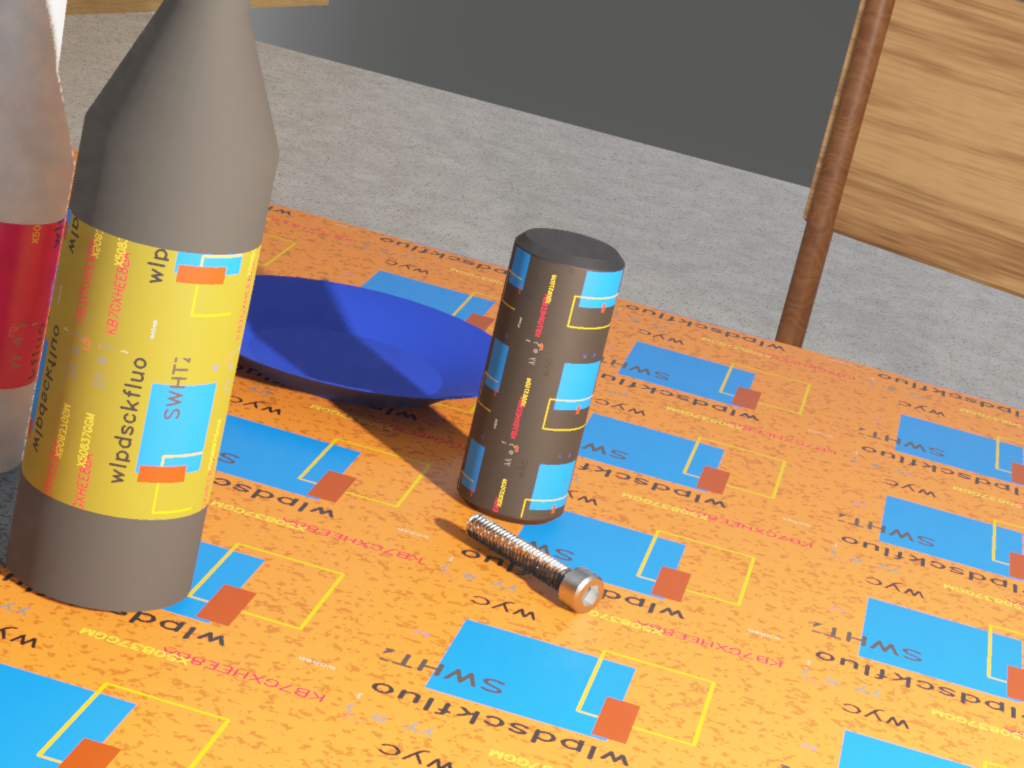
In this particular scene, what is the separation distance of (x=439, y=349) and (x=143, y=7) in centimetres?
456.9

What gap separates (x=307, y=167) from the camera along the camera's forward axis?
4760 mm

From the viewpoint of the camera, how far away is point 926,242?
7.979ft

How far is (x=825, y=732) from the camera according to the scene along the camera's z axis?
1050mm

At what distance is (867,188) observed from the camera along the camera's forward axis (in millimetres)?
2454

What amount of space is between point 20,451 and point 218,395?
165 millimetres

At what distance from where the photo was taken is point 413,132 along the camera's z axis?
526.1 cm

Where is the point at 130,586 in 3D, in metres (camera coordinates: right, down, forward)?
(-0.150, 0.080, 0.998)

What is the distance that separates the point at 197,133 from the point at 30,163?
14.3cm

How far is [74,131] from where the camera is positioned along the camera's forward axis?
4.616m

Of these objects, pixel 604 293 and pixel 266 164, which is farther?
pixel 604 293

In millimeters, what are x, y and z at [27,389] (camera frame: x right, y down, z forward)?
(-212, 2, 1106)

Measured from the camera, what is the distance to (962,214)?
2409 millimetres

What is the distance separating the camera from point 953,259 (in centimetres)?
242.1

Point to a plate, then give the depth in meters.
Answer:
(360, 344), 1.401 meters

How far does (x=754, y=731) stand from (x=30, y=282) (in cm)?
36.0

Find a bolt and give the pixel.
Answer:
(540, 565)

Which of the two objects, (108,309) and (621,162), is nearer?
(108,309)
